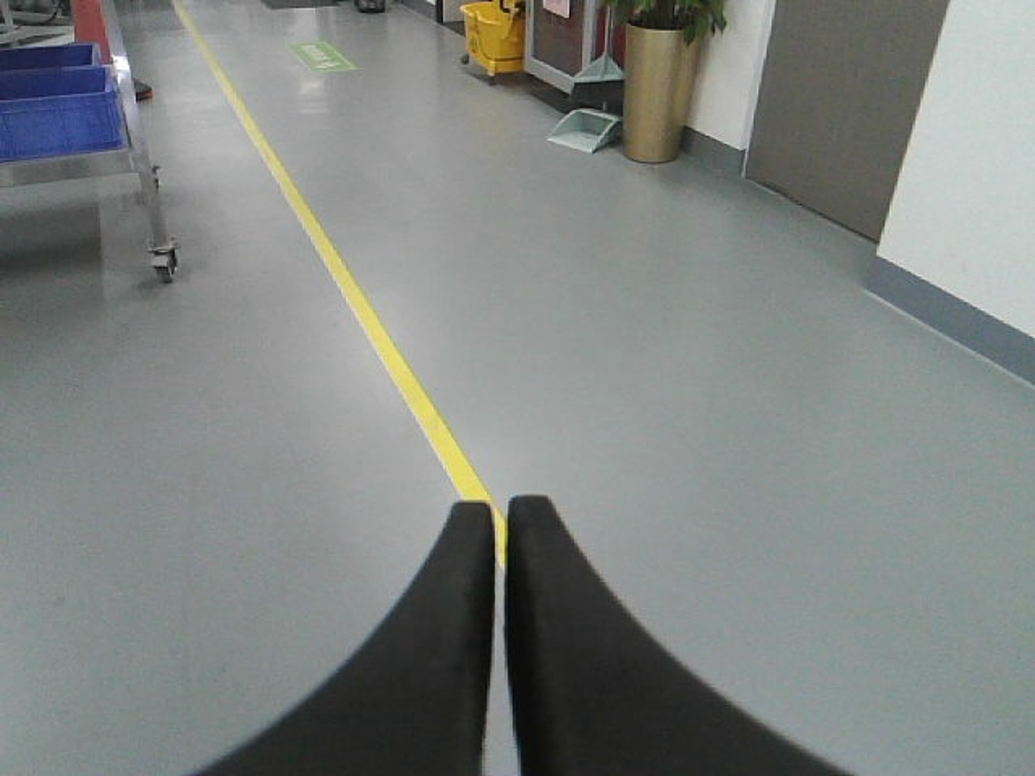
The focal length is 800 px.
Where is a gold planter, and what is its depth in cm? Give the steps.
Pixel: (659, 57)
Edge pixels: (625, 93), (691, 96)
Size in pixels = √((691 - 625)² + (96 - 93)²) = 66 px
True size ≈ 26.4 cm
Distance from the camera = focal length × true size / size in pixels = 800 × 26.4 / 66 = 320.0 cm
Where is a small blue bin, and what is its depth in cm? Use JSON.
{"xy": [55, 112], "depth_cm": 209.0}
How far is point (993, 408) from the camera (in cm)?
189.5
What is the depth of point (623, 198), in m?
2.984
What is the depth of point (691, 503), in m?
1.592
